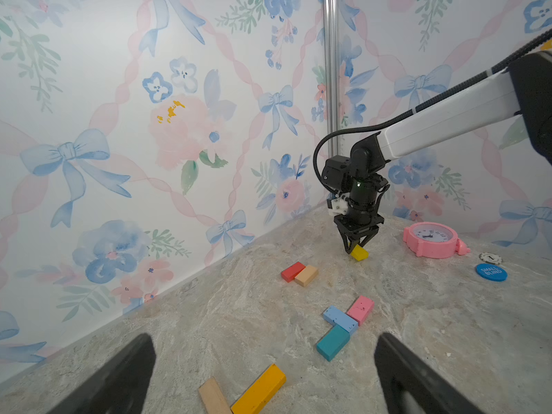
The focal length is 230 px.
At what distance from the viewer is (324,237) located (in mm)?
727

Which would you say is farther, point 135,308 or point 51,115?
point 135,308

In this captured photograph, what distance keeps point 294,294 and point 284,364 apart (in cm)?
15.5

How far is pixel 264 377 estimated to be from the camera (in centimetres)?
37.1

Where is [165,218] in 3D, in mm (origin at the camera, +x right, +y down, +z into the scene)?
(-294, 28, 599)

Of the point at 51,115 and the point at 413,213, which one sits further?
the point at 413,213

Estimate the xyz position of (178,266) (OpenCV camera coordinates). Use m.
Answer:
(-0.277, 0.158, 0.641)

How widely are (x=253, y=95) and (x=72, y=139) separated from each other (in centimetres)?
45.8

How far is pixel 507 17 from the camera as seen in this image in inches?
19.89

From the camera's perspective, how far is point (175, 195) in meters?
0.608

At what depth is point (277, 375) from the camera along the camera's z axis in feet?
1.221

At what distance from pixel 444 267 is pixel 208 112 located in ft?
2.251

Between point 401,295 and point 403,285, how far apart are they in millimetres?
29

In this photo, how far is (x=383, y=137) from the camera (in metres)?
0.434

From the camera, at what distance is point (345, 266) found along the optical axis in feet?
1.963

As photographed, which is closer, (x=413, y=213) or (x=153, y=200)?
(x=153, y=200)

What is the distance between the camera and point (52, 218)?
17.92 inches

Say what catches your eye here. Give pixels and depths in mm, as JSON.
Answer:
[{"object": "pink alarm clock", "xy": [432, 238], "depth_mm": 616}, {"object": "white chip", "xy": [491, 258], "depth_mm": 558}]
